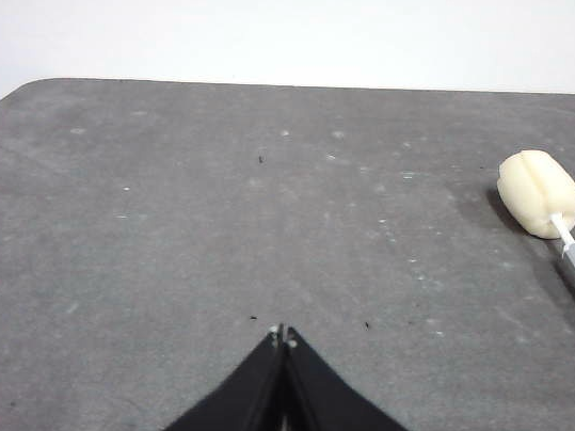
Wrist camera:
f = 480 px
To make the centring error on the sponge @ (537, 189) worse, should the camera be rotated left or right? Left.
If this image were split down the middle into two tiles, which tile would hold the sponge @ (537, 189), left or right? Right.
